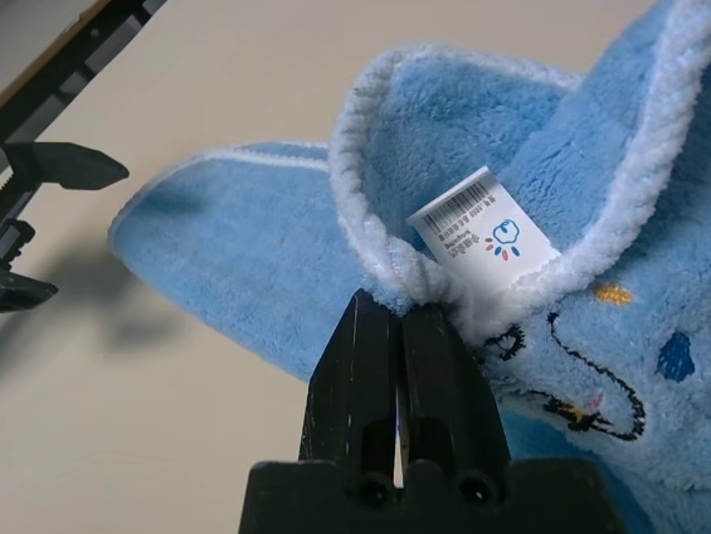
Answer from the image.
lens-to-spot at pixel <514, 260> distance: 13.4cm
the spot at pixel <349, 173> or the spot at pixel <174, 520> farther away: the spot at pixel <174, 520>
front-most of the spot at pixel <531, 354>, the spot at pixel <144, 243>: the spot at pixel <531, 354>
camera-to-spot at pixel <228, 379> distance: 24.1cm
